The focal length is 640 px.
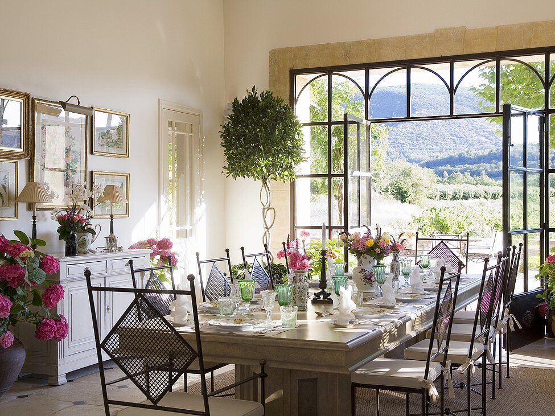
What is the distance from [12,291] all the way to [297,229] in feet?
13.8

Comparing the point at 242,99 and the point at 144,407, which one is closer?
the point at 144,407

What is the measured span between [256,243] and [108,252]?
9.63 feet

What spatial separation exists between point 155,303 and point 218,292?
678mm

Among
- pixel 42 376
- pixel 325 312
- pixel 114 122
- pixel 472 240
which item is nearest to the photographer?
pixel 325 312

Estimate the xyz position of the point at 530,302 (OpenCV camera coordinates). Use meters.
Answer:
(2.66, 0.99, 6.70)

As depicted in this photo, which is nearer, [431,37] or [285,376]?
[285,376]

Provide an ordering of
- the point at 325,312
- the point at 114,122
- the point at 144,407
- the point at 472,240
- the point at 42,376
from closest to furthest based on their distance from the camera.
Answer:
the point at 144,407 < the point at 325,312 < the point at 42,376 < the point at 114,122 < the point at 472,240

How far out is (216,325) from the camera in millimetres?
3222

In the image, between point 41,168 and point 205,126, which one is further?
point 205,126

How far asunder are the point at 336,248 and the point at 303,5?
10.2ft

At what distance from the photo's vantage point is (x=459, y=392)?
193 inches

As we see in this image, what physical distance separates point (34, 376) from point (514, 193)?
16.0ft

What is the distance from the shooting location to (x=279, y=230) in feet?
27.0

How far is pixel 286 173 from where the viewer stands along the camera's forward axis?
25.0ft

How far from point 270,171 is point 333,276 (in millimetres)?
3677

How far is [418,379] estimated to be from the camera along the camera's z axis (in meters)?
3.32

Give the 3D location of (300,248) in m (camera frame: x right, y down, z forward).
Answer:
(0.25, 0.45, 6.96)

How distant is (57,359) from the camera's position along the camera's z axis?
16.4 feet

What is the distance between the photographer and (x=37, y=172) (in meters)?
5.47

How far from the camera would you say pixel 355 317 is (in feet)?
11.5

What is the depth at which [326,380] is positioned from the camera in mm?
3364

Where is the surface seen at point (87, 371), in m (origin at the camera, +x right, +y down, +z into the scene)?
(-1.63, 1.41, 5.49)
